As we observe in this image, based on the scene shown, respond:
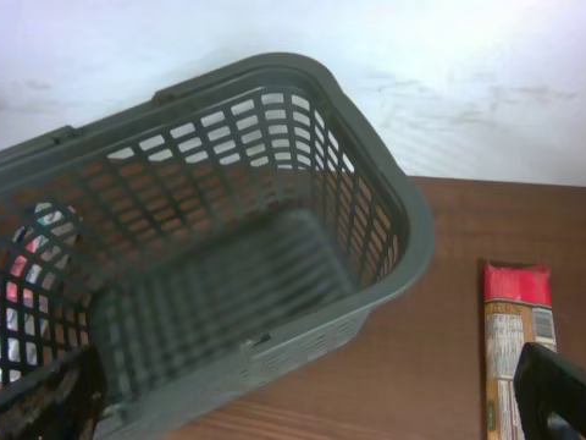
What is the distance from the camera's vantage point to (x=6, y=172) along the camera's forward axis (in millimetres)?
405

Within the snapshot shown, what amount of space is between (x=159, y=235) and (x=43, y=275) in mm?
144

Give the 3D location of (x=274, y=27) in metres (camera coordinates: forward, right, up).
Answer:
(0.473, -0.022, 0.230)

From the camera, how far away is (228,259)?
1.956 feet

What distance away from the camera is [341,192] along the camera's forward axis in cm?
45.4

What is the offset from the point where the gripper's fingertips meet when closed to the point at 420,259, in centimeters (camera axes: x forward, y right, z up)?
(19.6, 9.0, 0.5)

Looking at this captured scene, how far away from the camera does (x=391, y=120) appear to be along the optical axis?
56.9 centimetres

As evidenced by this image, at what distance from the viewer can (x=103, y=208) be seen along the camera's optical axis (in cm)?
49.0

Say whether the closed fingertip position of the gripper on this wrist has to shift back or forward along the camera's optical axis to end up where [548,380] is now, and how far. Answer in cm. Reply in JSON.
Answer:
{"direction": "back", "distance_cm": 1.8}

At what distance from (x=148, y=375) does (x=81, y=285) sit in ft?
0.506

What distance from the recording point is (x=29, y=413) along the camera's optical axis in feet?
0.232

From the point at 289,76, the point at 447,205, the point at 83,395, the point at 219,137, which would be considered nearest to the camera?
the point at 83,395

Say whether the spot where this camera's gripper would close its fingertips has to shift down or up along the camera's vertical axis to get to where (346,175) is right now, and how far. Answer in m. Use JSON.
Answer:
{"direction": "up", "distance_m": 0.082}

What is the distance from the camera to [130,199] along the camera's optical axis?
0.507 metres

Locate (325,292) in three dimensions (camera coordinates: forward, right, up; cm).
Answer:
(55.2, 4.6, -10.1)

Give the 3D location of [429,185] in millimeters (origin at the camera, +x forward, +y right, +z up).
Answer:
(653, 229, 58)

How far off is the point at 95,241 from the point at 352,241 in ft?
1.082

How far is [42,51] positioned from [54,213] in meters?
0.260

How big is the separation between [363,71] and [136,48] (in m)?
0.303

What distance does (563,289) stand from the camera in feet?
1.763

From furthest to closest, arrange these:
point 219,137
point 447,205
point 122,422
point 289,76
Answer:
point 447,205, point 219,137, point 289,76, point 122,422

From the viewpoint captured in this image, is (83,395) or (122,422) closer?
(83,395)

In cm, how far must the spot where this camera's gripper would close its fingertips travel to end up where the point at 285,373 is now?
46.4

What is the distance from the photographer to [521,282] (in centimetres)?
52.0

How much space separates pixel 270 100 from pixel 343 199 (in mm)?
144

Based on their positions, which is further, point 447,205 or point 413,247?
point 447,205

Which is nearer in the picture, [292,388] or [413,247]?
[413,247]
